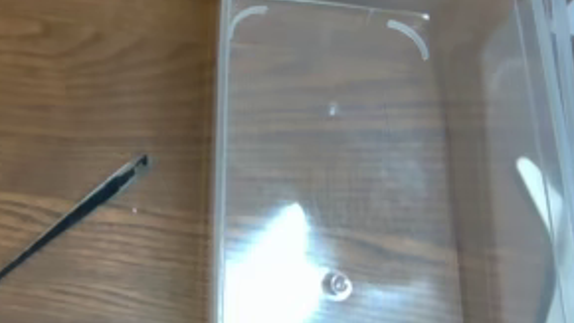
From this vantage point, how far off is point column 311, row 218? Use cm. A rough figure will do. 41 cm.
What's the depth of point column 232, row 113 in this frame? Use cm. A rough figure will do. 43 cm.
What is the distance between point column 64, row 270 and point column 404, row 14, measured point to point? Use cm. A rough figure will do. 30 cm.
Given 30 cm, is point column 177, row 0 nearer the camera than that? No.
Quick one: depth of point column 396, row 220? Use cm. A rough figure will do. 43 cm.
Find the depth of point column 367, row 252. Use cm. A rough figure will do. 42 cm.
